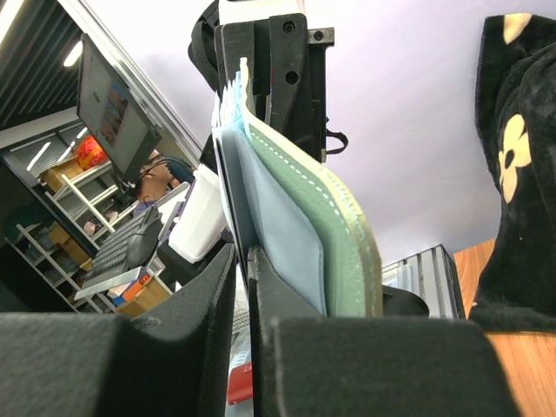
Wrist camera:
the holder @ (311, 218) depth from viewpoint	5.0 in
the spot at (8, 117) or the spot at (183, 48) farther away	the spot at (8, 117)
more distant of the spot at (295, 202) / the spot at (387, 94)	the spot at (387, 94)
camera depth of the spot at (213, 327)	3.6 in
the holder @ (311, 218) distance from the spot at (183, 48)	26.2 in
